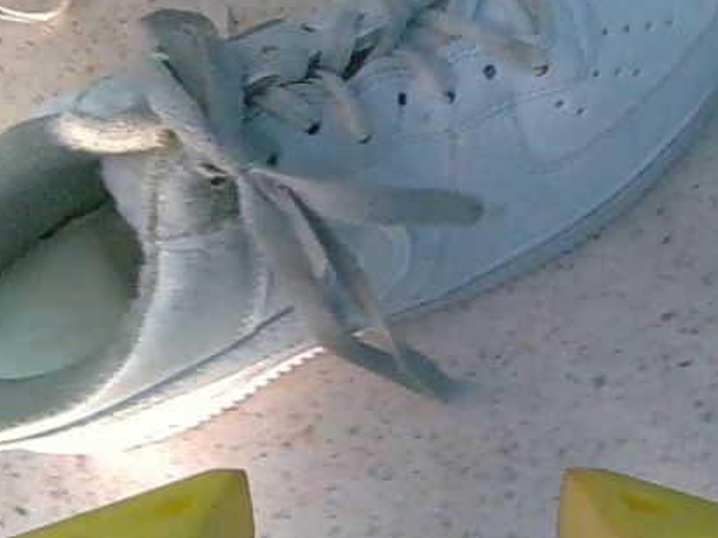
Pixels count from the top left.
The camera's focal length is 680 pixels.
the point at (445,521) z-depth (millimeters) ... 225
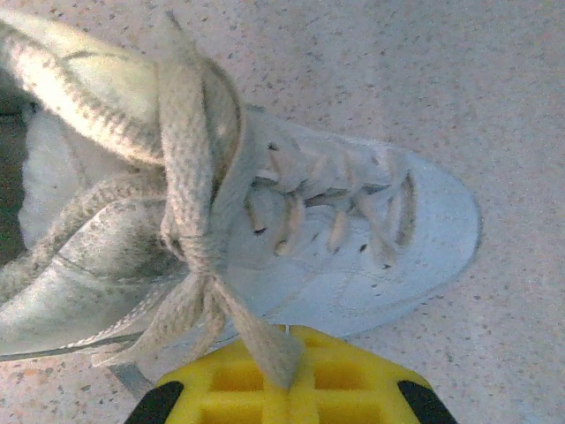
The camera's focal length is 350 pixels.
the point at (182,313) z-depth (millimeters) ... 65
